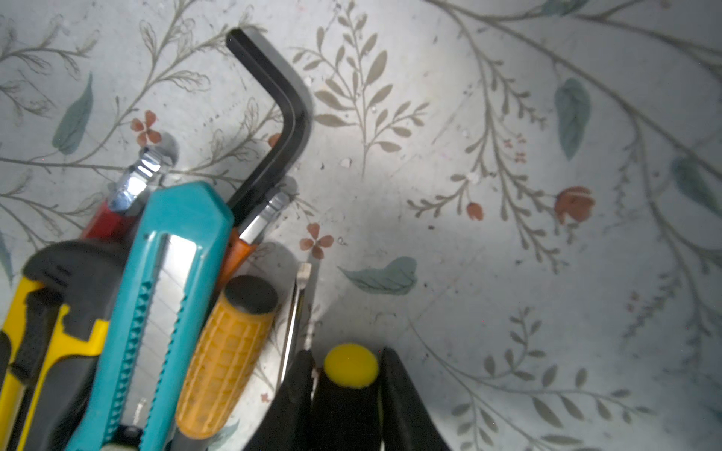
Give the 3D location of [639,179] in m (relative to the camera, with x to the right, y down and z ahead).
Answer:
(0.092, -0.012, 0.080)

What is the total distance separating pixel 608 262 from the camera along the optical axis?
8.3 centimetres

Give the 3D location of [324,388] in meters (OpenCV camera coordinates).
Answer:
(-0.008, 0.052, 0.083)

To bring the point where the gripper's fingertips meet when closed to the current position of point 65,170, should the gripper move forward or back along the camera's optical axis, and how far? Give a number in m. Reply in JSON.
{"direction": "forward", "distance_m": 0.018}

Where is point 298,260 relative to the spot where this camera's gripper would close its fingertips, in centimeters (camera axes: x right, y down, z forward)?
(-1.9, -3.6, 0.5)

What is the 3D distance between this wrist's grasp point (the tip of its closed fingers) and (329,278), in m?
0.030

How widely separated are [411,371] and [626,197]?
0.090 metres

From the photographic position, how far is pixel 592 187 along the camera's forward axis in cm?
8.2

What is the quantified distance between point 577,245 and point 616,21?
0.065 metres

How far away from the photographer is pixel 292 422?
6.1cm

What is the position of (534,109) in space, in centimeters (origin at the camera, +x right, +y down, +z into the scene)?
(6.1, -3.4, 8.3)

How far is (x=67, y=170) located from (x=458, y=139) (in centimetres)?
16.5

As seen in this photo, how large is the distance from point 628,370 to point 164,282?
6.13 inches

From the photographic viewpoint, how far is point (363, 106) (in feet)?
0.298

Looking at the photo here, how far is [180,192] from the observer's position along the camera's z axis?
0.075 metres

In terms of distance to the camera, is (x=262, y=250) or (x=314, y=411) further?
(x=262, y=250)

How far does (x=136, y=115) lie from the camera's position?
0.105 m

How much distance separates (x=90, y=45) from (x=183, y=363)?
128mm

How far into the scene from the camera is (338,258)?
96 millimetres

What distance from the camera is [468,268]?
0.089 meters

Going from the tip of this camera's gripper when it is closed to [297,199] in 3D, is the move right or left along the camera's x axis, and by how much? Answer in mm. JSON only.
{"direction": "left", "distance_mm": 18}

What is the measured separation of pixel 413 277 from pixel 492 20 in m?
0.085

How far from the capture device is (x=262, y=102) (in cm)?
9.7

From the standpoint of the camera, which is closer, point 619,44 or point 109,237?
point 619,44
